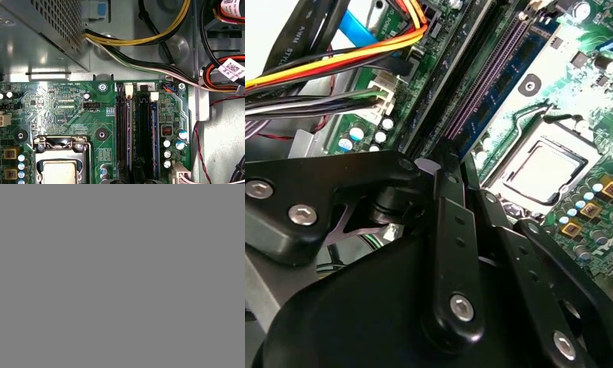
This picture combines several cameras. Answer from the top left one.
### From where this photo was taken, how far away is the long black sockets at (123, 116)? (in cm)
17

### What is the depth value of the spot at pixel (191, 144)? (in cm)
19

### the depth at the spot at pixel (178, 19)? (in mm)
149

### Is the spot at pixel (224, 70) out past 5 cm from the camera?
Yes

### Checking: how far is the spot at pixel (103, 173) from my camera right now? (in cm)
18

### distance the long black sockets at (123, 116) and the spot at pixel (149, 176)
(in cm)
5

